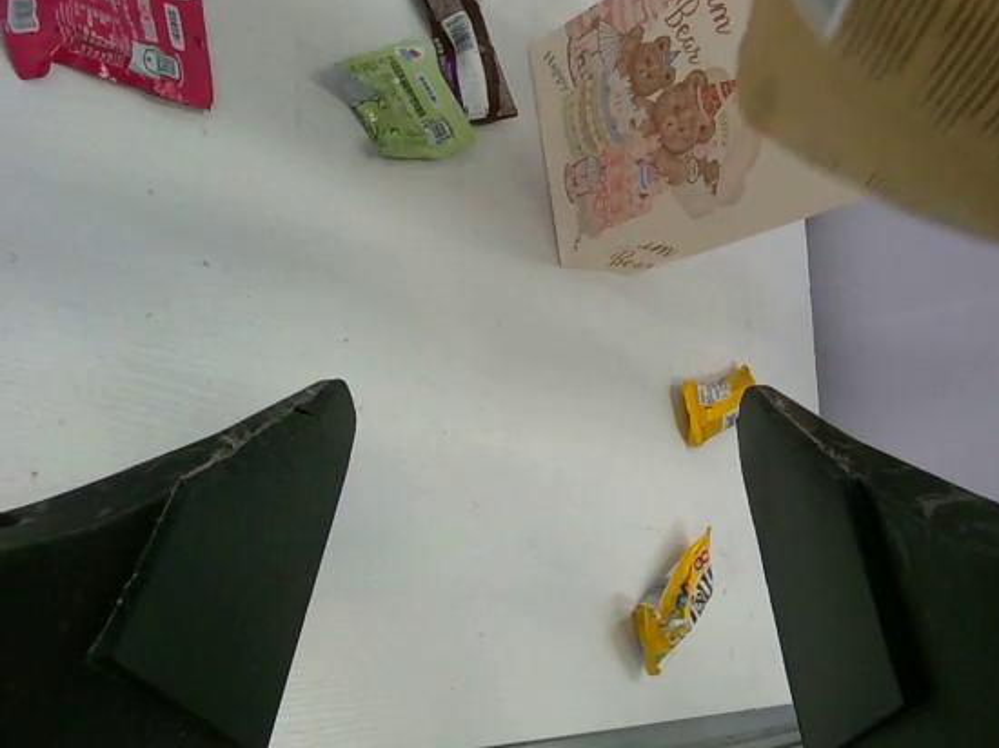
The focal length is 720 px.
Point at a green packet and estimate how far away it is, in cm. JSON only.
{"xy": [396, 93], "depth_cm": 52.8}
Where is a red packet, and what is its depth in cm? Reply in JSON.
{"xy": [95, 11], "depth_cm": 37.9}
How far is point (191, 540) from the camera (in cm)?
8.8
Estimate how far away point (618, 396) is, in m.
0.642
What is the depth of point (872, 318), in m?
0.965
